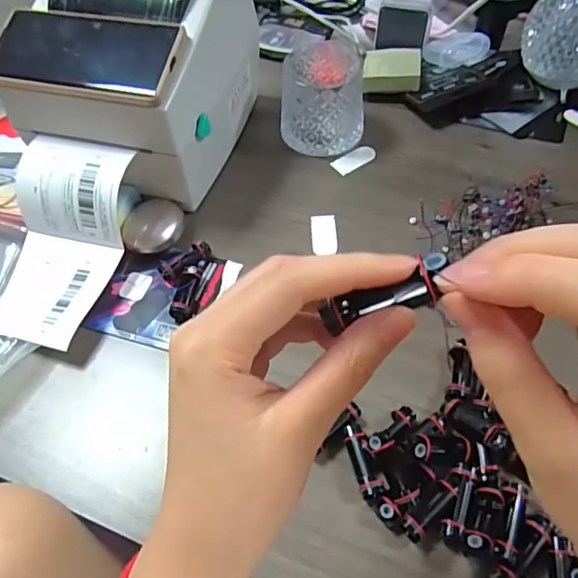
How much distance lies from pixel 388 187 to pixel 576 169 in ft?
0.626

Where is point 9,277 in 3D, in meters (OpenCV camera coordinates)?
(-0.253, -0.010, 0.463)

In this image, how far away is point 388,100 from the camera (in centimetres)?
58.5

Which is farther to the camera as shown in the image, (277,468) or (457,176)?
(457,176)

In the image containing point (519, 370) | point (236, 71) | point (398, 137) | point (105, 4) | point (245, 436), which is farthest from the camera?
point (398, 137)

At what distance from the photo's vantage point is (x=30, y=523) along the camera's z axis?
32.2 centimetres

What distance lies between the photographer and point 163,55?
1.332 feet

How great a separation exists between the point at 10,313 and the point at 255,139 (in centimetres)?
30.3

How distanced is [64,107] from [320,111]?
9.23 inches

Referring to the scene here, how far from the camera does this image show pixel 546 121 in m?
0.560

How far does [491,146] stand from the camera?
1.773 ft

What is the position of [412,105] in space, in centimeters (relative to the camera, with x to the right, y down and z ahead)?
(13.8, -20.5, 57.1)

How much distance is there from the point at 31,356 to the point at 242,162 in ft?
0.917

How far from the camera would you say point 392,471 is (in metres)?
0.343

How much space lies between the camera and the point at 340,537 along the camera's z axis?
0.336 m

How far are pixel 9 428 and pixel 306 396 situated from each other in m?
0.322

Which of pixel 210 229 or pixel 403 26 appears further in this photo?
pixel 403 26

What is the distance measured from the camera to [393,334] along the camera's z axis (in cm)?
17.7

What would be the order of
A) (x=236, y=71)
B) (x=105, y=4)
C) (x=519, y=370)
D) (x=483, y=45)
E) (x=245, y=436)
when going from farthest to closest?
(x=483, y=45) > (x=236, y=71) > (x=105, y=4) > (x=245, y=436) > (x=519, y=370)

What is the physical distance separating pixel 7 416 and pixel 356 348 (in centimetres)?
34.0

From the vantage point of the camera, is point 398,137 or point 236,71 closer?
point 236,71

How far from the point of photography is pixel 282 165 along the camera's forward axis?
1.779 feet

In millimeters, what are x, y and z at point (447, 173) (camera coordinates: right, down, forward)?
(162, -118, 521)
